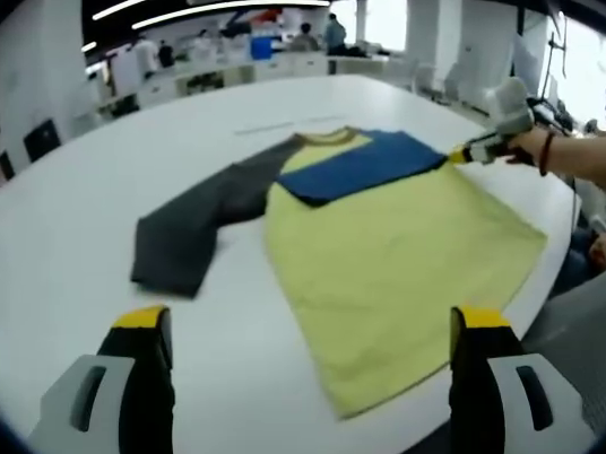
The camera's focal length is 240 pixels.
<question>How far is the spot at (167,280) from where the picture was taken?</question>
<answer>About 8.7 in from the camera.</answer>
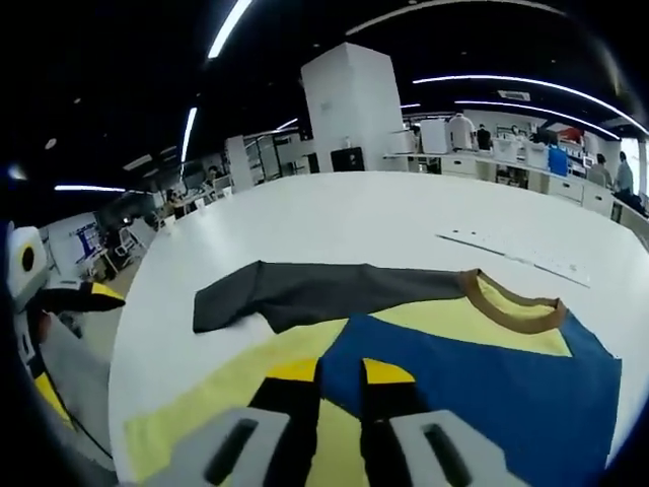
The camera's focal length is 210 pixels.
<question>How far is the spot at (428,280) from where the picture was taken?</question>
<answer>About 9.0 in from the camera.</answer>
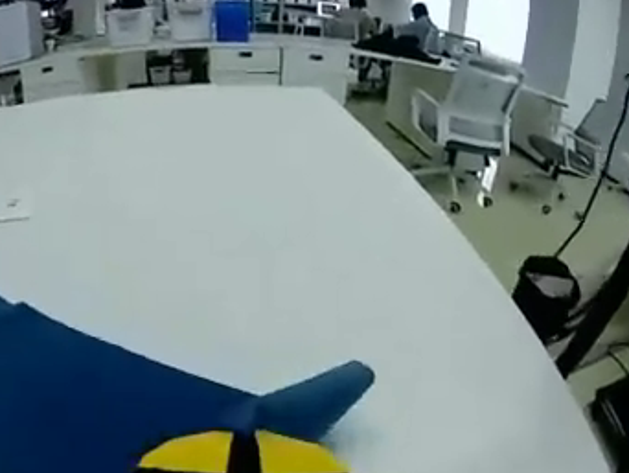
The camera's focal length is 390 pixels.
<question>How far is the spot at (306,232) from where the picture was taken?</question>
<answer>About 13.9 in from the camera.</answer>
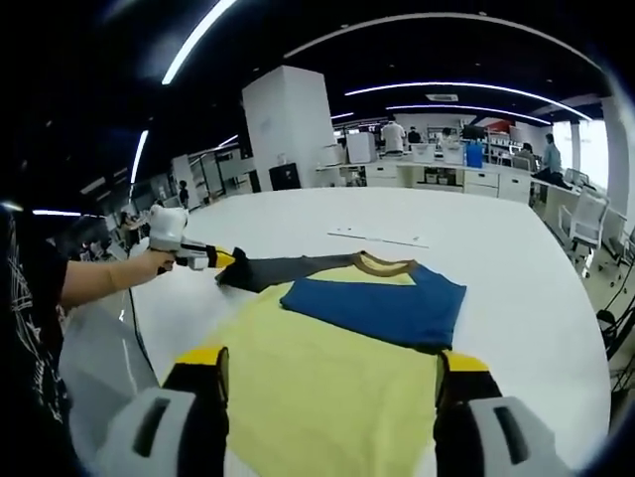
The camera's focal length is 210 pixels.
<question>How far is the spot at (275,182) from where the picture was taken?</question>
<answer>About 112.7 in from the camera.</answer>
